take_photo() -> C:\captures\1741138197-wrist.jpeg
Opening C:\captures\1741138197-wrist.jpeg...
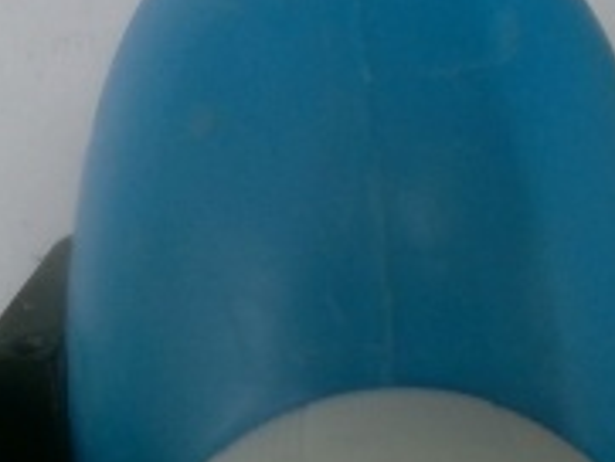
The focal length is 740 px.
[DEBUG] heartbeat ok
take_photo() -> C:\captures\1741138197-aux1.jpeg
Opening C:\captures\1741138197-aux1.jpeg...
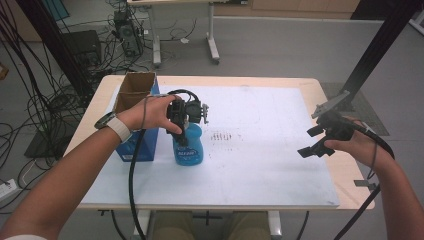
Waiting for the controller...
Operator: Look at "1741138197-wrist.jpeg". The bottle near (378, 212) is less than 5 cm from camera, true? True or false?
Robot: False
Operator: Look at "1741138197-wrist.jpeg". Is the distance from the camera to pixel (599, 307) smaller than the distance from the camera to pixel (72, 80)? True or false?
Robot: True
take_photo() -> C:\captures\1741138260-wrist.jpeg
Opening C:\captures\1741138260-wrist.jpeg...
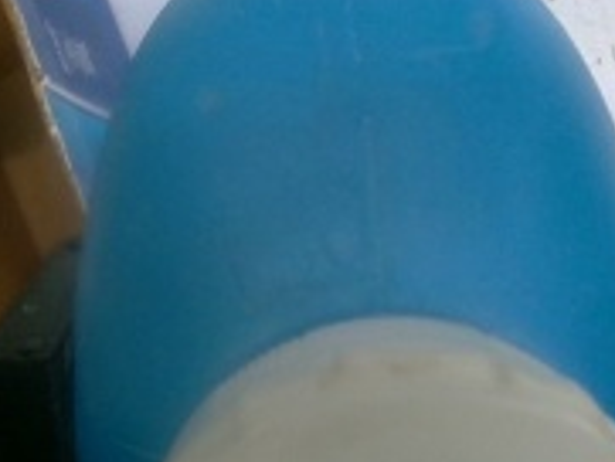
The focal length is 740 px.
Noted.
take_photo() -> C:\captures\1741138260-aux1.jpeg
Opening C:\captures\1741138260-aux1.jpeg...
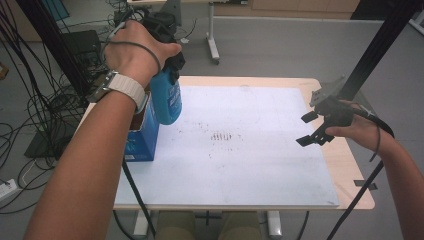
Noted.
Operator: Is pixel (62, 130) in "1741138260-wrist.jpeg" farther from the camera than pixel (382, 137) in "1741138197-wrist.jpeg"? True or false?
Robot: True
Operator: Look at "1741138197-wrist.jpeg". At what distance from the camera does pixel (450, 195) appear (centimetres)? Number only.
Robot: 7.1
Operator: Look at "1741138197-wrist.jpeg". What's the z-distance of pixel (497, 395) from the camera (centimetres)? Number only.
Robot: 6.7
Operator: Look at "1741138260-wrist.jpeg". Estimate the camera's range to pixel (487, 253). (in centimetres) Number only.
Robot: 7.9
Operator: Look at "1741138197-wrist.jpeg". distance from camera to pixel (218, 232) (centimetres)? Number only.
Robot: 7.0
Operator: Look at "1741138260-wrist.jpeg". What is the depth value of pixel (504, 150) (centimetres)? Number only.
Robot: 8.5
